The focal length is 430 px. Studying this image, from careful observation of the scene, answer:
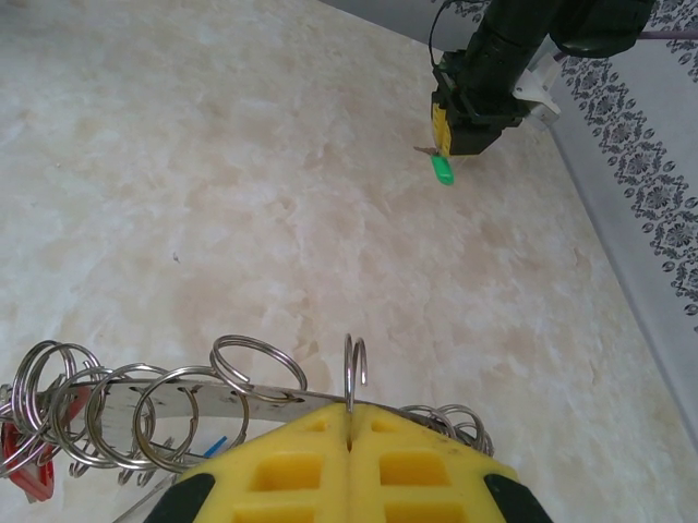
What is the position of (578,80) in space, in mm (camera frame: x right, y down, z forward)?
(378, -307, 701)

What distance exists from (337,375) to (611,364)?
0.326 metres

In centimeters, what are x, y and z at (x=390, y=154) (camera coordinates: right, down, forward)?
(4.6, -12.5, 47.8)

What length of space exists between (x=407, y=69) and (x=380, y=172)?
226 mm

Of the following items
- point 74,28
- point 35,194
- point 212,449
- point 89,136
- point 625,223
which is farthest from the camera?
point 625,223

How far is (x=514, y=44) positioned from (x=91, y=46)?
1.210ft

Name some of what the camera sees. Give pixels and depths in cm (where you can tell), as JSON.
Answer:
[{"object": "keyring", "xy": [248, 389]}, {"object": "red tag", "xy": [40, 485]}, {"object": "green tag", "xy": [441, 169], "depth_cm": 49.9}]

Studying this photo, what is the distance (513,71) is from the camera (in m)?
0.387

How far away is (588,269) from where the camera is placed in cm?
53.2

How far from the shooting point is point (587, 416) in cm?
40.5

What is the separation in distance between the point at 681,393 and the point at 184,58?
2.135ft

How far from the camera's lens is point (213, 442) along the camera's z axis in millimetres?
261

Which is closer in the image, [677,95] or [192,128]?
[192,128]

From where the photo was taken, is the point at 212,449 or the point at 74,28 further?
the point at 74,28

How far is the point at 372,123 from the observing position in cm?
49.2

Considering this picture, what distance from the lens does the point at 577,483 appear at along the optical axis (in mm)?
362

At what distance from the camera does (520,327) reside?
1.404 feet

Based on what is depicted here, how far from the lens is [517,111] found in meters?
0.416
